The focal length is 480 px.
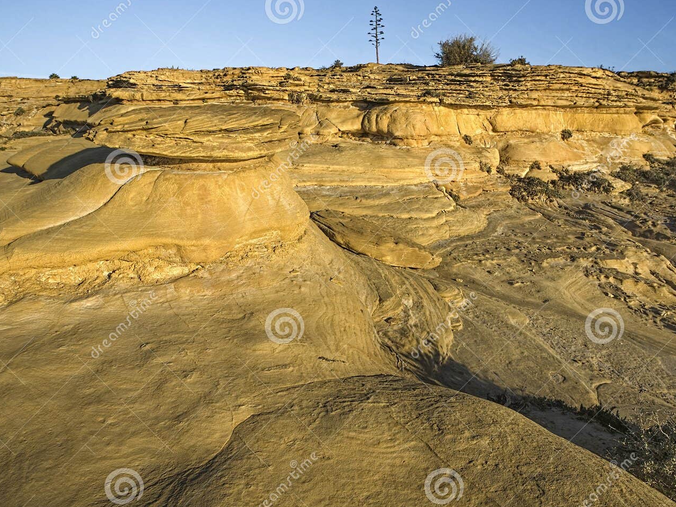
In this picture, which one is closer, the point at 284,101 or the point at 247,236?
the point at 247,236

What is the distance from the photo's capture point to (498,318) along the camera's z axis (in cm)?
758

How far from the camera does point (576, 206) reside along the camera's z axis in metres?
14.2

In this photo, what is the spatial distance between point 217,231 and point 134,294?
3.58ft

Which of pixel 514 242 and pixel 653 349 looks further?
pixel 514 242

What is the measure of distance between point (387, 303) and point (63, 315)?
12.1 feet

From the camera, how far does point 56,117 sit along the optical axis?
17342 mm

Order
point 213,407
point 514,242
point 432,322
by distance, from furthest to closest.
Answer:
1. point 514,242
2. point 432,322
3. point 213,407

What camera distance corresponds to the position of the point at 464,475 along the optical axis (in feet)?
9.18

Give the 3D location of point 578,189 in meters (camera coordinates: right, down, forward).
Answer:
(7.89, -2.10, 15.27)

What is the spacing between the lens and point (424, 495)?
104 inches

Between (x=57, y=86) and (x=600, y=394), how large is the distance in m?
21.0

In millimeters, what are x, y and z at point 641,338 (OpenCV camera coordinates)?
(5054, 1422, 7671)

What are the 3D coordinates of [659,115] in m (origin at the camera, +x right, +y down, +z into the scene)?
(12.72, -5.47, 18.28)

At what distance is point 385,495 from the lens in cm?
264

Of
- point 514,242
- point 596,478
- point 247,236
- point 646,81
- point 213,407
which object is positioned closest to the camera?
point 596,478

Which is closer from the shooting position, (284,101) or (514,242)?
(514,242)

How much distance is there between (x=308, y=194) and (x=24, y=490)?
8.96 m

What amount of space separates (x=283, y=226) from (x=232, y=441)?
318 centimetres

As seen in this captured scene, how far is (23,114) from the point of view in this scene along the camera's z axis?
1830cm

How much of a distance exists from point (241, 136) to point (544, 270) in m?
6.97

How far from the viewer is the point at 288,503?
253 cm

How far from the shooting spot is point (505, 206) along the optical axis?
1341cm
